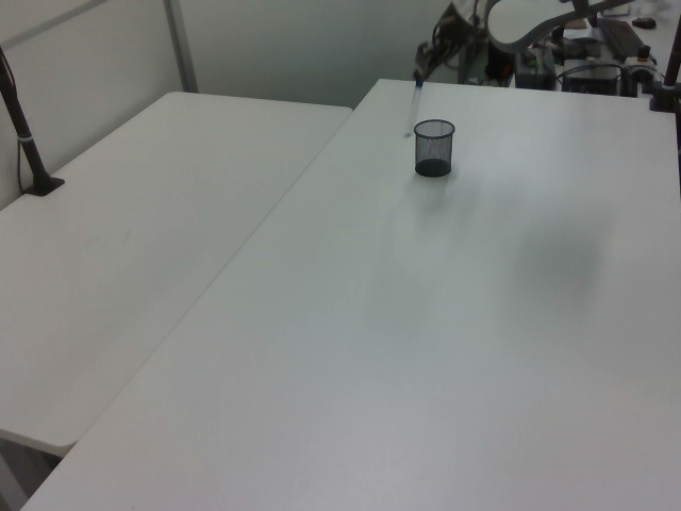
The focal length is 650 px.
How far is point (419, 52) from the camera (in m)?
1.217
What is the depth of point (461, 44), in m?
1.192
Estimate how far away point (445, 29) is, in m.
1.184
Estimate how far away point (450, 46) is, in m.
1.233
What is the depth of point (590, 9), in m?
0.938
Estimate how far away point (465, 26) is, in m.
1.161
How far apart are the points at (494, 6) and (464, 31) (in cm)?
16.0
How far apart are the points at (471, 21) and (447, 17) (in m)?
0.054
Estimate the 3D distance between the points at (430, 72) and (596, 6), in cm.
41.7
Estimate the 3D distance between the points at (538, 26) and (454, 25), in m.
0.214
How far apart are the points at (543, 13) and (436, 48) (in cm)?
26.8
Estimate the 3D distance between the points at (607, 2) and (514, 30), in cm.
13.6
